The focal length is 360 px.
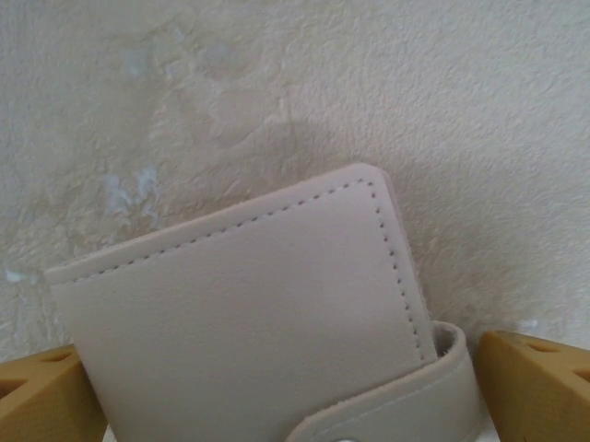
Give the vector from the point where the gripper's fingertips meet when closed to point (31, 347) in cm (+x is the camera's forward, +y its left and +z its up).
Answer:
(0.2, 7.1, -0.1)

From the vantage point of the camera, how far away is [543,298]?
91mm

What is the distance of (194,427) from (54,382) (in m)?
0.029

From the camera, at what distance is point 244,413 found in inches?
2.79

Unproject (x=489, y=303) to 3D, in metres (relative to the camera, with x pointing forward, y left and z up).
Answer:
(0.092, -0.051, -0.022)

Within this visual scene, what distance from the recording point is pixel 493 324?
93 millimetres

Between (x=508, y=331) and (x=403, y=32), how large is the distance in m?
0.079

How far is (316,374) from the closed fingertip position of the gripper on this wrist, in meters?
0.023

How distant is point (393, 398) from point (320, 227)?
36mm

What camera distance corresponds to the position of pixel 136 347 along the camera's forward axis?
2.72 inches

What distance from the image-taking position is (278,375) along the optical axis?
71mm

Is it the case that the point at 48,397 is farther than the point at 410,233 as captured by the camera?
No

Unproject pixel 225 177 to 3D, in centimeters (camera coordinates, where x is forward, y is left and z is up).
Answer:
(8.9, 1.6, 1.0)

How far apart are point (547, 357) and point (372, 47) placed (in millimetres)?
77

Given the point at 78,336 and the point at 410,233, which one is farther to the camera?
the point at 410,233

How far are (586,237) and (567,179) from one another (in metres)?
0.016

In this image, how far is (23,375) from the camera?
0.237ft

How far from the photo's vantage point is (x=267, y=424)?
0.071m

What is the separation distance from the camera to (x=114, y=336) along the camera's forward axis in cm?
6.9

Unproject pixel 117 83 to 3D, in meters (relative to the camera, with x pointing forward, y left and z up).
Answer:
(0.086, 0.042, 0.033)

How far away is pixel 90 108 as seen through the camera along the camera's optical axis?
8.7cm

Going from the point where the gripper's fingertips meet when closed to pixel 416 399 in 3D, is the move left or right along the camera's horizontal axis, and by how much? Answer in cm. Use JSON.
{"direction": "right", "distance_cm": 2.4}

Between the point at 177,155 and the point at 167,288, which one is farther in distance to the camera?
the point at 177,155

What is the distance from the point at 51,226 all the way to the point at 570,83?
0.133 m
